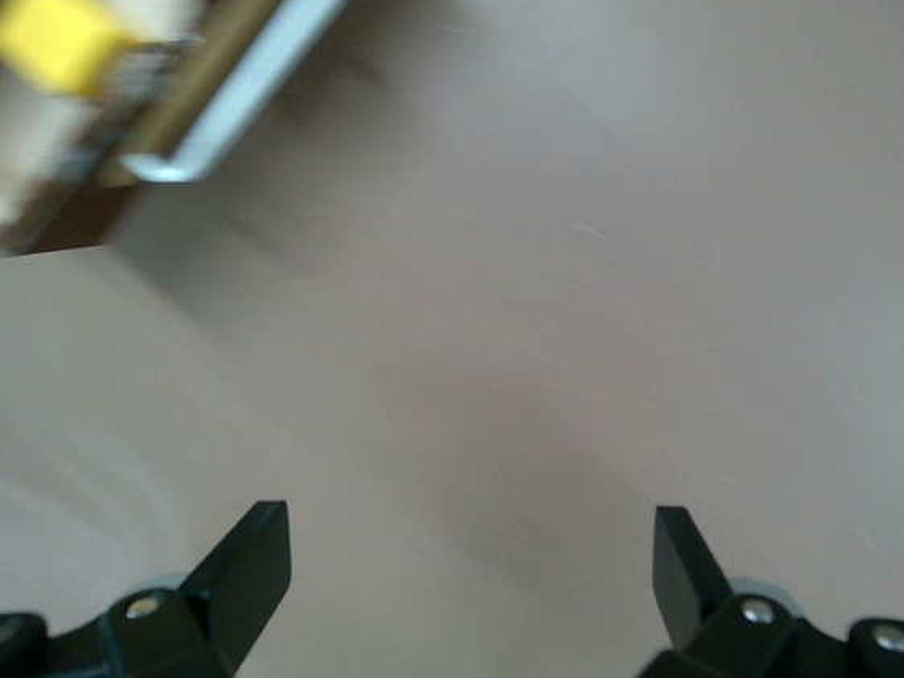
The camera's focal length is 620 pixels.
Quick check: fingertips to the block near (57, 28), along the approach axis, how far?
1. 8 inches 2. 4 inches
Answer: 1. 8 inches
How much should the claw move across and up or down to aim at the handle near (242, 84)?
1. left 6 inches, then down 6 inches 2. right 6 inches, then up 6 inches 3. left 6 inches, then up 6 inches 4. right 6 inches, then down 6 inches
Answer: 3. left 6 inches, then up 6 inches
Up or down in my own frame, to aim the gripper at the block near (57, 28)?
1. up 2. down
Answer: 1. up
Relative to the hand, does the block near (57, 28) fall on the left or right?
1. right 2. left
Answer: 2. left
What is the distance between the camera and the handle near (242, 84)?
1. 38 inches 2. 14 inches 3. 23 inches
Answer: 2. 14 inches
